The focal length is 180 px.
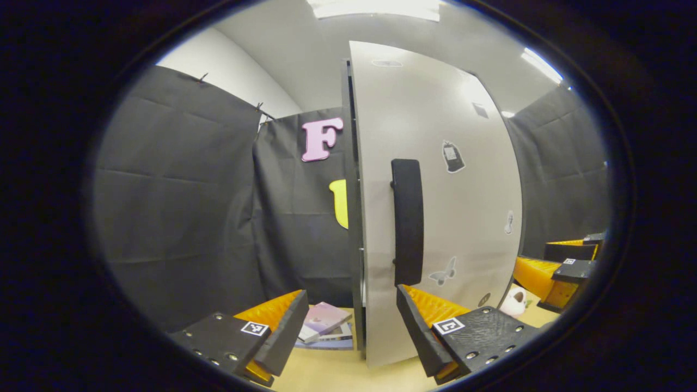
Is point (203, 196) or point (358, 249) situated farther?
point (203, 196)

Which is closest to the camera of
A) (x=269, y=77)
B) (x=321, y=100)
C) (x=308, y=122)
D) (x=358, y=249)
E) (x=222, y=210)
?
(x=358, y=249)

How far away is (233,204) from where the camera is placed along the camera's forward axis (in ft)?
2.931

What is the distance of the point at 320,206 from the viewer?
1018mm

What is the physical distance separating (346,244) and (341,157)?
619 millimetres

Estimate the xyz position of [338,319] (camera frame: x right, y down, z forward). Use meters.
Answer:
(-0.038, 0.565, 0.552)

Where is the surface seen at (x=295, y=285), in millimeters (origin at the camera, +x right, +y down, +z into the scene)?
(-318, 607, 918)

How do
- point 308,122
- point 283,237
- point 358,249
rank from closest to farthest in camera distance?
1. point 358,249
2. point 283,237
3. point 308,122

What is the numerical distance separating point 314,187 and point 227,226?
0.603 meters

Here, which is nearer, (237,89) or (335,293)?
(335,293)

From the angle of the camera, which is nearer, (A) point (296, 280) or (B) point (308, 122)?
(A) point (296, 280)

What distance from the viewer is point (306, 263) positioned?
36.89 inches

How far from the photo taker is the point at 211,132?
74.7 cm

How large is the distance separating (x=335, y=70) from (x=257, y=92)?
1.263 metres

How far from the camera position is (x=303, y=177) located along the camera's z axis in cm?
108.7

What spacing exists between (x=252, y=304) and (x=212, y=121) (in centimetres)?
133.4

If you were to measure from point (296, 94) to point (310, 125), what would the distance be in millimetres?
2254

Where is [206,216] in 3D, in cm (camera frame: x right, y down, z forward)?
(-75.1, 11.0, 70.0)

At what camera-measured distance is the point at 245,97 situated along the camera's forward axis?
1.504m

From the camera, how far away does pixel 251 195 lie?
3.382 feet

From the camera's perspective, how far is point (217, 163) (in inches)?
31.92

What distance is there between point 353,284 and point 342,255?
63.7cm

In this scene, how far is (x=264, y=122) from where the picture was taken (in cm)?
124.3
